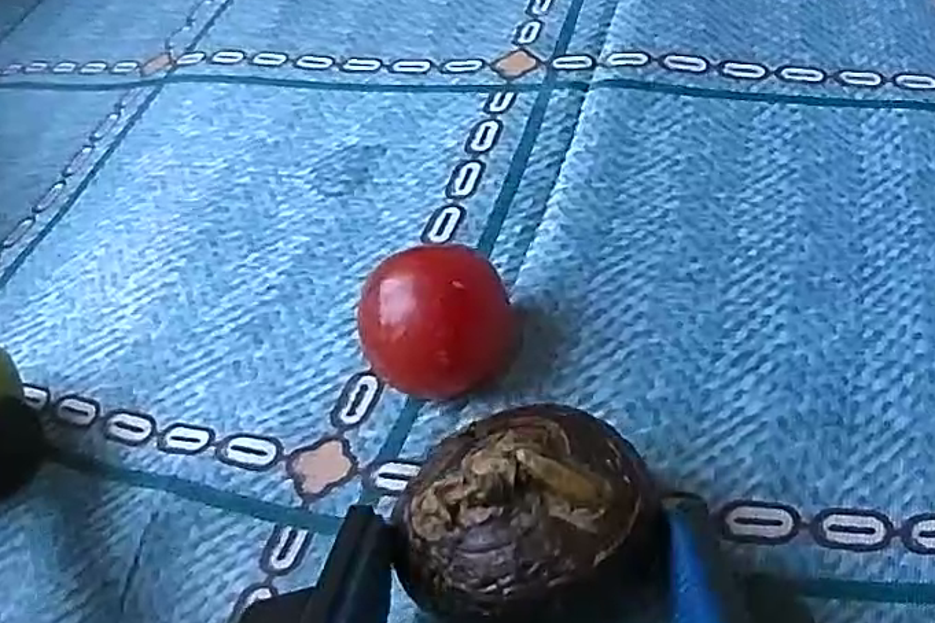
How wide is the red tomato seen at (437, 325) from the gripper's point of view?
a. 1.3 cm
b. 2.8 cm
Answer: b.
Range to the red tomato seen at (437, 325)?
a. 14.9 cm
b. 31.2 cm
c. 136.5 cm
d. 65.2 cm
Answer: a.
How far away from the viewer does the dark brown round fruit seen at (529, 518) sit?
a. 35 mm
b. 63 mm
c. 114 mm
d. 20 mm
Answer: c.
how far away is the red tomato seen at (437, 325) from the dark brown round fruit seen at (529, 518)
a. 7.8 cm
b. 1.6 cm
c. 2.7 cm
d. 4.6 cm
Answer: d.
